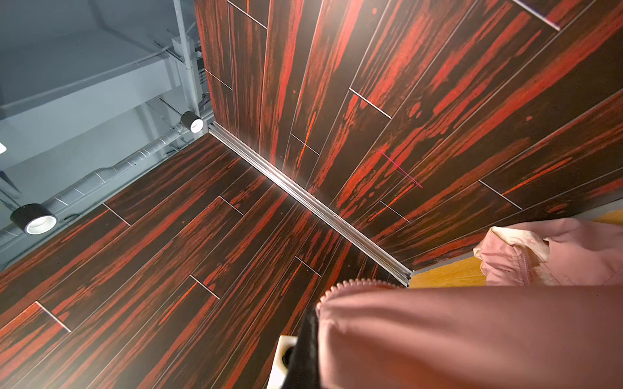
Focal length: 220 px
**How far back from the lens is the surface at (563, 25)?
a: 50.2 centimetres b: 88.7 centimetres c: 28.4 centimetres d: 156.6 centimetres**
c

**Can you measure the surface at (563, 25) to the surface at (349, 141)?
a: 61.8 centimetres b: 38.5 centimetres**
b

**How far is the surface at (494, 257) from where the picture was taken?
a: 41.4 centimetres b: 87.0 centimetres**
a

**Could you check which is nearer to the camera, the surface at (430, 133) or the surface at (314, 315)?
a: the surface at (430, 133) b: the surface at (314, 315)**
b

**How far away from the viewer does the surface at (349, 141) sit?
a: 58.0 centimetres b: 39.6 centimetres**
a

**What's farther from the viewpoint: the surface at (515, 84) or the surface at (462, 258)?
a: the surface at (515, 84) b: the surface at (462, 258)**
b

